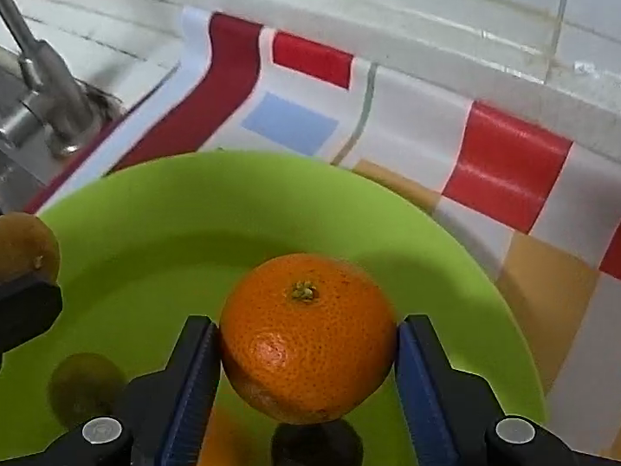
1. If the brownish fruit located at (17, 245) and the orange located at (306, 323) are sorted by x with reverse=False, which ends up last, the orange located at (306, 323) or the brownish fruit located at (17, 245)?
the orange
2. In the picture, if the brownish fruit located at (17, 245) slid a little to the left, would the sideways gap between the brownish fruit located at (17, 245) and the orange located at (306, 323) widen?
yes
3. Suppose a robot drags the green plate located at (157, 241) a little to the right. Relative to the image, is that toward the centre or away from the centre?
toward the centre
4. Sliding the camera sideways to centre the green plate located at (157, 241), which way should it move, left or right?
left
